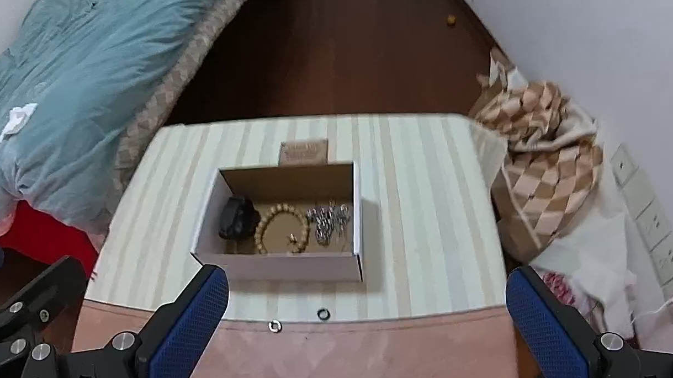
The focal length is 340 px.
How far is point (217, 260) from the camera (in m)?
0.330
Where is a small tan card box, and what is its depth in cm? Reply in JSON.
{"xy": [304, 151], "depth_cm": 50.7}
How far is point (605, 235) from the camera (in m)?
0.650
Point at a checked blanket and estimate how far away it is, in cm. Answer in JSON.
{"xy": [545, 149], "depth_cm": 76.8}
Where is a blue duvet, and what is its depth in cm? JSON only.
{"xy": [92, 44], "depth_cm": 62.4}
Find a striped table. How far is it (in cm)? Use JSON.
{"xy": [424, 182], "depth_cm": 45.8}
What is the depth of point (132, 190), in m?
0.477
